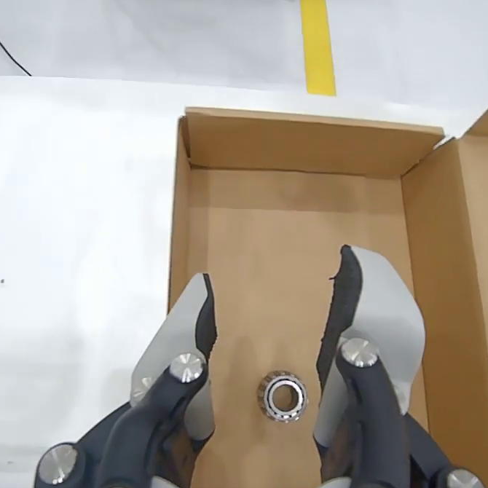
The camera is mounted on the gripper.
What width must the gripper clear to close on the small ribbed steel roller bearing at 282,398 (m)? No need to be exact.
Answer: 0.04 metres
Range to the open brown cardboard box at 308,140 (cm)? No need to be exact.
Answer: 27 centimetres
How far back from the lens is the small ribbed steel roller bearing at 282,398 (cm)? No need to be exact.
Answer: 27 centimetres
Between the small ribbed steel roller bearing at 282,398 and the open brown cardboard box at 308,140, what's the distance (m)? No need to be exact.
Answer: 0.20 metres
